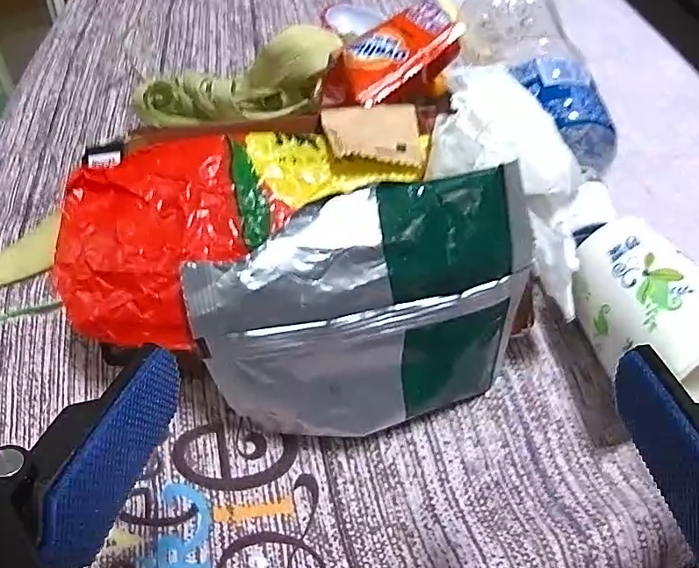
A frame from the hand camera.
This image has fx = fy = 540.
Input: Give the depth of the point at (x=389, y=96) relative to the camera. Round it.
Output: 23 cm
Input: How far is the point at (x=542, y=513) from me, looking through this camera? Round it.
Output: 20 cm
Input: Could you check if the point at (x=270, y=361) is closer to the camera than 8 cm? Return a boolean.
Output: false
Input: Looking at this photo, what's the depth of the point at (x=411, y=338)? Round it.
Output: 19 cm
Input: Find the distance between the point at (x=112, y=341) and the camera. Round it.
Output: 19 cm
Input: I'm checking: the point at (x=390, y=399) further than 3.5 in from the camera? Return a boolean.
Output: true
